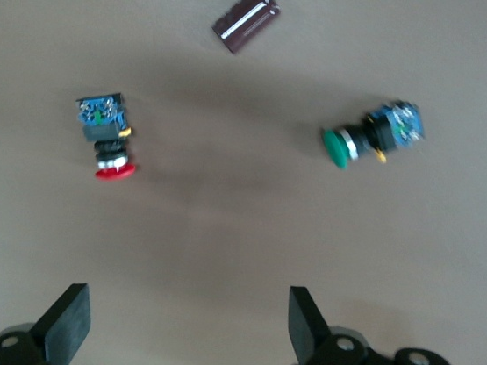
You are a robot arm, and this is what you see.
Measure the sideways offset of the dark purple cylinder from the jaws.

It comes to 42 mm right.

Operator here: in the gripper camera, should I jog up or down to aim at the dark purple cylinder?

Nudge it up.

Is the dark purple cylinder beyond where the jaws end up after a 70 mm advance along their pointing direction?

yes

